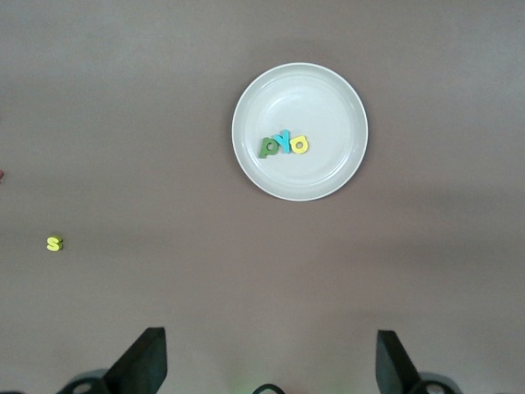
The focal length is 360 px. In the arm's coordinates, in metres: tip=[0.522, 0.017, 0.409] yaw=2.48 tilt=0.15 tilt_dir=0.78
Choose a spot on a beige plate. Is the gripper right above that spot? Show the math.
Beige plate: pixel (323, 105)
Going straight down, the gripper lands at: (293, 177)
Gap right in the image ≈ 0.047 m
Gap up in the image ≈ 0.107 m
Image right, in the arm's axes = (cos(yaw), sin(yaw)) = (cos(2.48), sin(2.48)) = (-0.789, 0.614)
Image up, in the arm's axes = (-sin(yaw), cos(yaw)) = (-0.614, -0.789)
Move = gap right × image right + gap up × image up = 0.047 × (-0.789, 0.614) + 0.107 × (-0.614, -0.789) = (-0.103, -0.056) m
Goal = tip + move = (0.522, 0.017) + (-0.103, -0.056) = (0.419, -0.039) m
Distance to move = √((-0.103)² + (-0.056)²) = 0.117 m
Lined up (within 0.02 m)? 0.117 ≥ 0.02, so no
